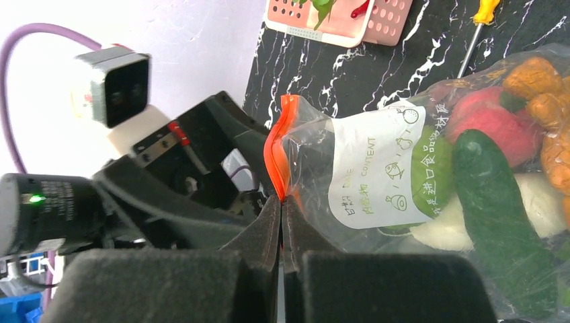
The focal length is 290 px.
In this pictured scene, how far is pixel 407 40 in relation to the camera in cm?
36.5

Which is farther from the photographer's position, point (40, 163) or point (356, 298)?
point (40, 163)

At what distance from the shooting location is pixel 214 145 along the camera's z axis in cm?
24.0

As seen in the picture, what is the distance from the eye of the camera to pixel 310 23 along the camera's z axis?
0.419 meters

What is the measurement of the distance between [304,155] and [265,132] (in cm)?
9.9

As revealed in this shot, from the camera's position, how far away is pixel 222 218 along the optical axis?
16.5 centimetres

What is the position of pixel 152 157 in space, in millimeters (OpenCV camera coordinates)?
(-91, -5, 199)

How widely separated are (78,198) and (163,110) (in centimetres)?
48.4

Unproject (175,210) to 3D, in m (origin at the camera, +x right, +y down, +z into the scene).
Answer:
(-0.061, 0.026, 0.163)

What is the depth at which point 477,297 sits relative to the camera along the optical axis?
0.031 meters

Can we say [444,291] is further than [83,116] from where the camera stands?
No

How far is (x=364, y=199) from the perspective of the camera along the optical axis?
0.158 meters

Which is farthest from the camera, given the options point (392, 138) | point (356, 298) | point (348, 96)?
point (348, 96)

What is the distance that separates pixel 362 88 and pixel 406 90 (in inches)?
2.77

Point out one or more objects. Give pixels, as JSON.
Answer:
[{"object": "white radish", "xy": [537, 198]}]

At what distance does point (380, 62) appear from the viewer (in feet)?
1.308

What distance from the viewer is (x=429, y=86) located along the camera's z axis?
347 millimetres

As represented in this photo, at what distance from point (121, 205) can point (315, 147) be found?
0.363ft
